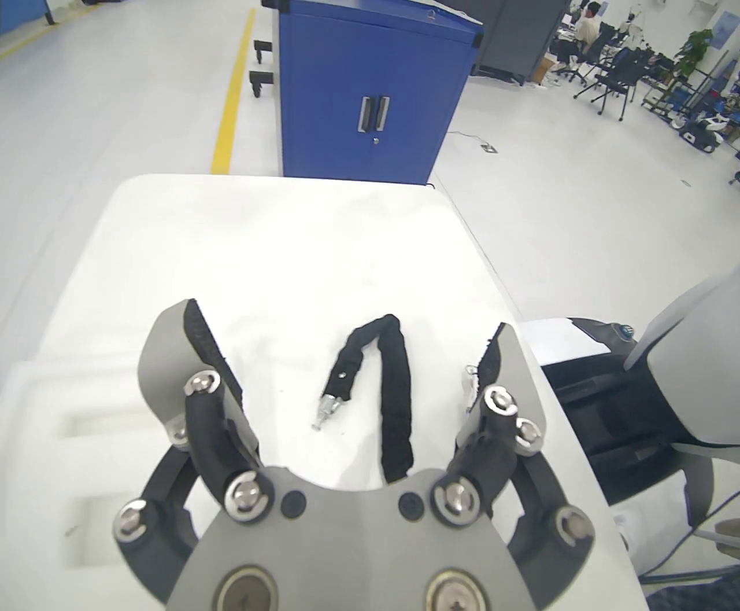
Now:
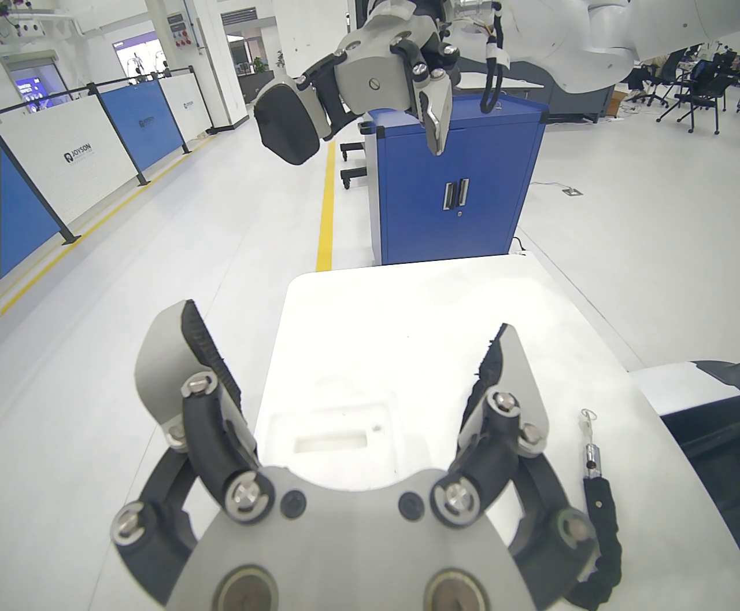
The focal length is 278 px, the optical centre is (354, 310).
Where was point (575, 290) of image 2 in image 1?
[476, 244]
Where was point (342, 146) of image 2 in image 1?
[256, 43]
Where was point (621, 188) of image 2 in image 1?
[530, 153]
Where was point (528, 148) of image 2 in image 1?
[456, 74]
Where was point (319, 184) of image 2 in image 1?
[223, 84]
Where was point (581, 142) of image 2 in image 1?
[506, 101]
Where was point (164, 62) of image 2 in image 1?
out of view
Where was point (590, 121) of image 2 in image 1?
[517, 83]
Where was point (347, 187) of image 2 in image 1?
[257, 95]
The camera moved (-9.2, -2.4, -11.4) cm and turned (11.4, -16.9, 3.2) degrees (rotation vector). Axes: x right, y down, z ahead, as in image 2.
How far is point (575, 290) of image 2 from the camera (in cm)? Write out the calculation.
Same point in image 1: (476, 244)
Lens distortion: too large to triangulate
Depth ≈ 141.6 cm
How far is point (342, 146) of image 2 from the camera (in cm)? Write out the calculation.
Same point in image 1: (256, 43)
Lens distortion: too large to triangulate
Depth ≈ 319.8 cm
